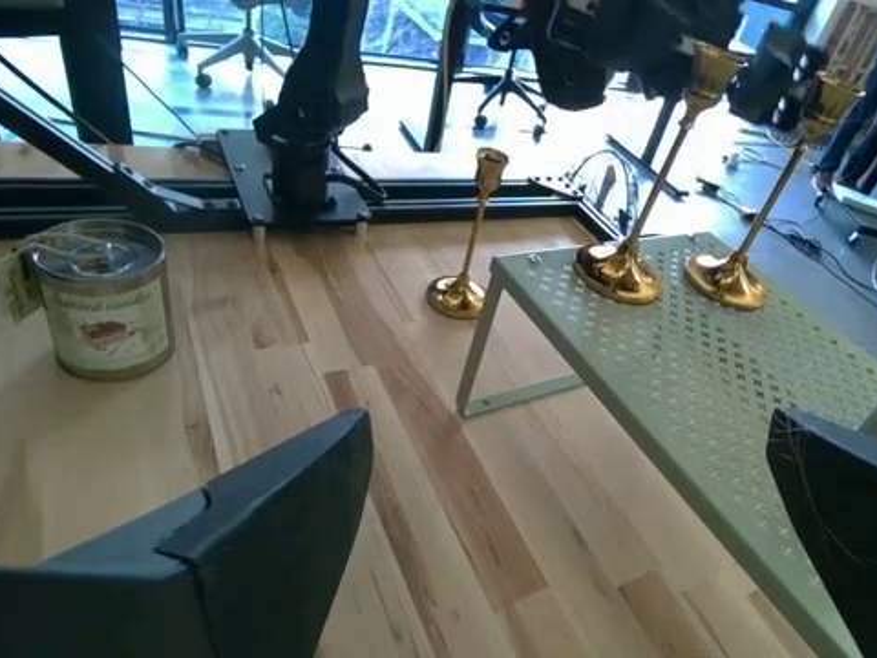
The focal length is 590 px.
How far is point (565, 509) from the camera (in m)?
0.453
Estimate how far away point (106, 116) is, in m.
0.936
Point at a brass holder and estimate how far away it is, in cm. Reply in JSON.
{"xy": [455, 295], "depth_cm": 60.3}
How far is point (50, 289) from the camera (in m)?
0.383
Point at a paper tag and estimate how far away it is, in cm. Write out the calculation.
Location: (17, 289)
Opposite edges: (8, 252), (24, 317)
Span in pixels = √((24 − 8)² + (317 − 252)²) = 67 px
Actual span ≈ 4.6 cm
Distance from the camera = focal length × actual span / span in pixels = 590 × 4.6 / 67 = 40.5 cm
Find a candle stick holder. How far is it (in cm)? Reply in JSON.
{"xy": [720, 276], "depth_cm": 45.1}
